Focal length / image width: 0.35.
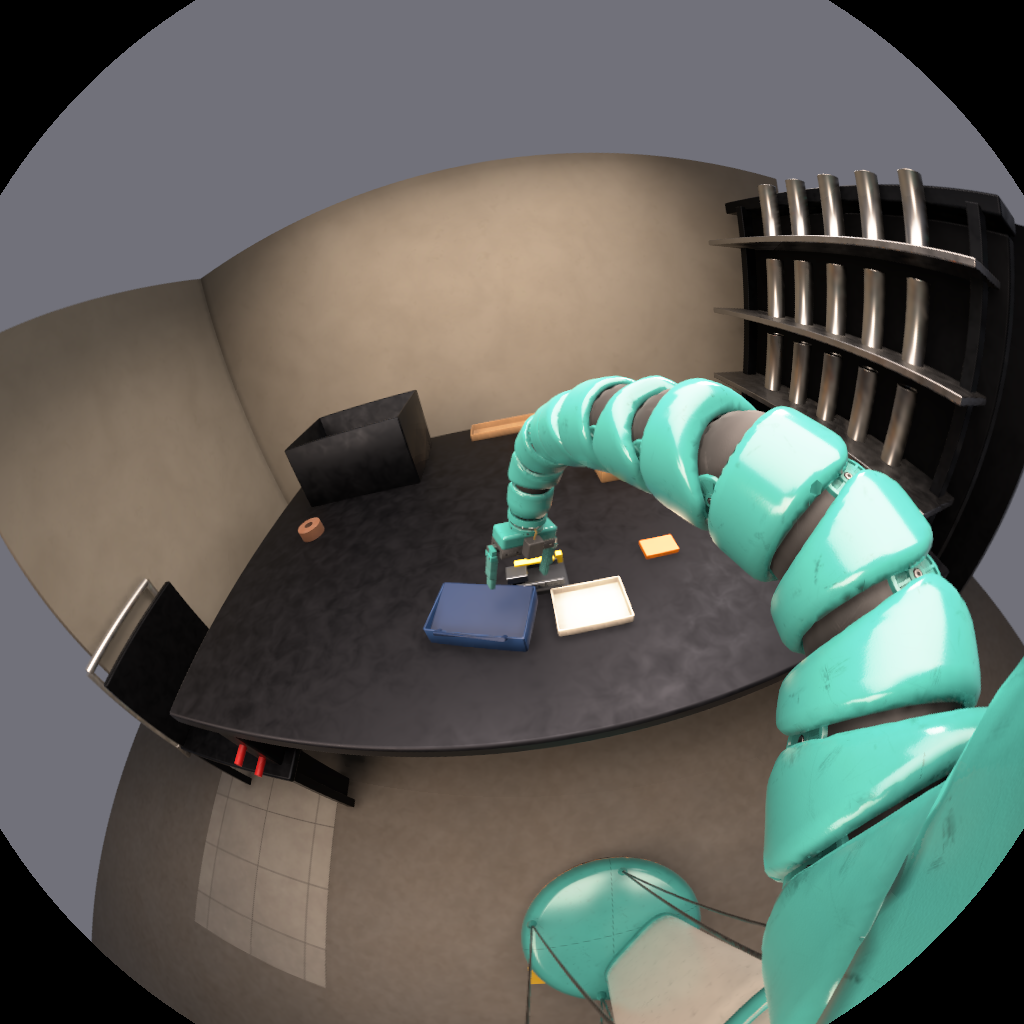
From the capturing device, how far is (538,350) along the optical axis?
188.7 cm

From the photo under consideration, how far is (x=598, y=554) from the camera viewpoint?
887 mm

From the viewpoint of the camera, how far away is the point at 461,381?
6.442ft

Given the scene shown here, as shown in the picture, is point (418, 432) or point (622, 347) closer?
point (418, 432)

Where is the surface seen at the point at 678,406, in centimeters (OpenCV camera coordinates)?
(10.7, -6.8, 20.9)

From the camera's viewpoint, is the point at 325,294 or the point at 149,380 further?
the point at 325,294

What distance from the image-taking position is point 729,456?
7.12 inches

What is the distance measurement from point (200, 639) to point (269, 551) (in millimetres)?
657

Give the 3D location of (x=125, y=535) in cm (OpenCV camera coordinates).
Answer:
(-170.1, 10.3, 93.9)

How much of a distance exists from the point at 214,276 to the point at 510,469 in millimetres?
2433

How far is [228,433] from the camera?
5.721 ft

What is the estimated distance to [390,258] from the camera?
5.000 ft

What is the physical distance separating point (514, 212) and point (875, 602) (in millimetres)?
2081

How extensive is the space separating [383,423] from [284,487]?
156.9 cm

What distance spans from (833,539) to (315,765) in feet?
5.166

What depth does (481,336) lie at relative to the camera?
1.824 metres

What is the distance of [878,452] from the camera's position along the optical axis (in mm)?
859

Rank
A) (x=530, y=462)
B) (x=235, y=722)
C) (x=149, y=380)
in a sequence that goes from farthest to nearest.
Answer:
(x=149, y=380), (x=235, y=722), (x=530, y=462)

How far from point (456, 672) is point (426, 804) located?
943 mm

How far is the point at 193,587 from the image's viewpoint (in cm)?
132.4

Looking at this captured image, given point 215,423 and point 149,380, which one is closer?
point 149,380

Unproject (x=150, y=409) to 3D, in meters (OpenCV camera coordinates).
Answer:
(-1.804, -0.511, 1.112)

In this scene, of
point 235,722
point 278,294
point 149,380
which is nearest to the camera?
point 235,722
